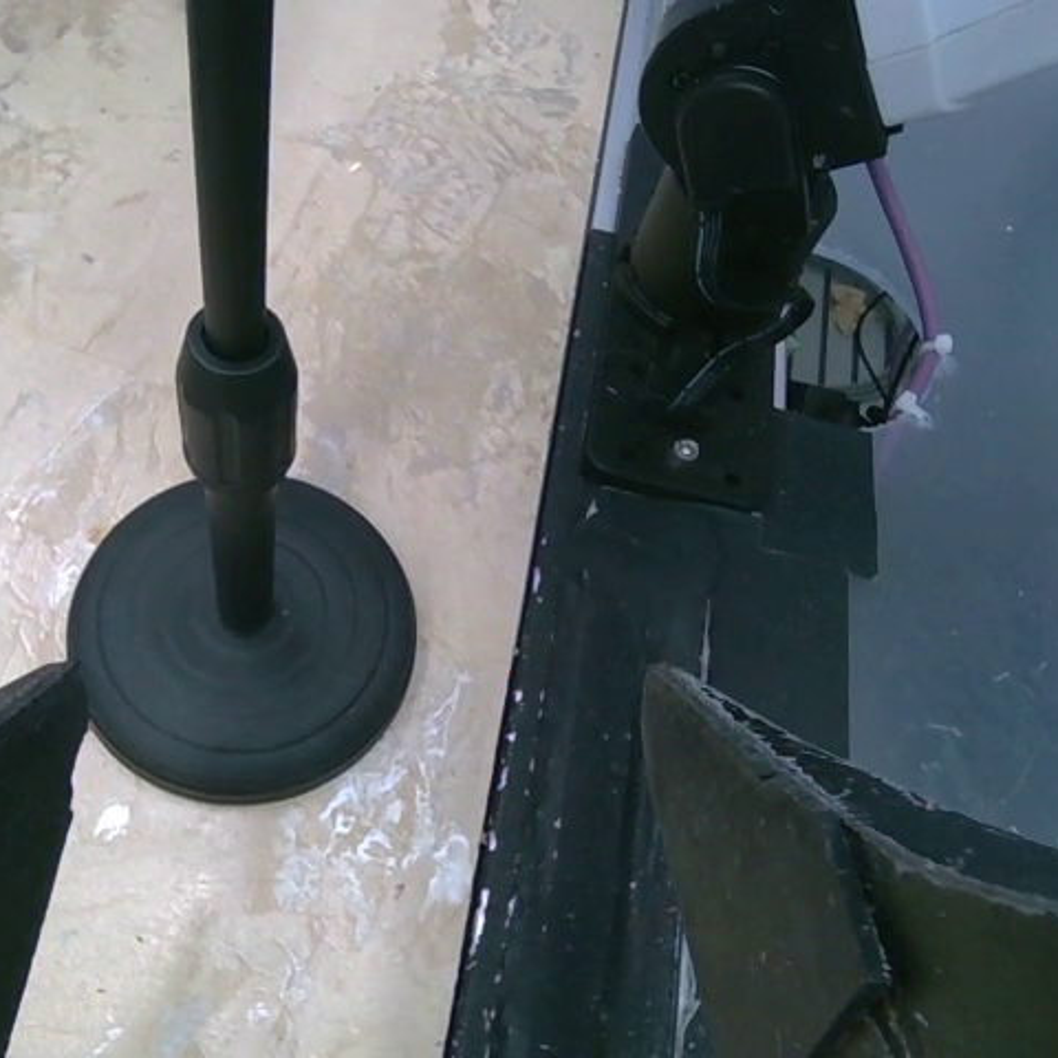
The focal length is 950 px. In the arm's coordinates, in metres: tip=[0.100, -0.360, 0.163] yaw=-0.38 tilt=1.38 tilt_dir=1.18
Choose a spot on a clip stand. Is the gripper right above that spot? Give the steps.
Clip stand: at (239, 618)
Going straight down, the gripper lands at: (334, 883)
Gap right in the image ≈ -0.032 m
Gap up in the image ≈ 0.069 m
Image right, in the arm's axes = (cos(yaw), sin(yaw)) = (cos(-0.38), sin(-0.38)) = (0.929, -0.371)
Image up, in the arm's axes = (-sin(yaw), cos(yaw)) = (0.371, 0.929)
Move = gap right × image right + gap up × image up = -0.032 × (0.929, -0.371) + 0.069 × (0.371, 0.929) = (-0.004, 0.076) m
Goal = tip + move = (0.100, -0.360) + (-0.004, 0.076) = (0.096, -0.284) m
Length of the move = √((-0.004)² + 0.076²) = 0.076 m
Lined up (within 0.02 m)? 0.076 ≥ 0.02, so no
